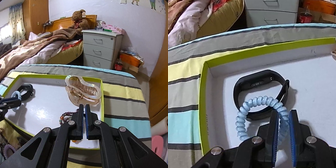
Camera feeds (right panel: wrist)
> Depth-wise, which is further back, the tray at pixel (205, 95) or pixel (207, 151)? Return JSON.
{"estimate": "tray at pixel (205, 95)"}
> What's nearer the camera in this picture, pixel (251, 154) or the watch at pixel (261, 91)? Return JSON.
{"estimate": "pixel (251, 154)"}
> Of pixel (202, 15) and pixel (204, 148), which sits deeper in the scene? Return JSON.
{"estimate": "pixel (202, 15)"}
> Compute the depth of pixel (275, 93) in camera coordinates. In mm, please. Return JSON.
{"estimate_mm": 159}
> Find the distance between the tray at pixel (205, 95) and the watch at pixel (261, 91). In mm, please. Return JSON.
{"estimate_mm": 69}
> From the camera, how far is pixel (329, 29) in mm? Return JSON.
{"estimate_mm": 237}
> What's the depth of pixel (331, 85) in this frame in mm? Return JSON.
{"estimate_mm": 155}
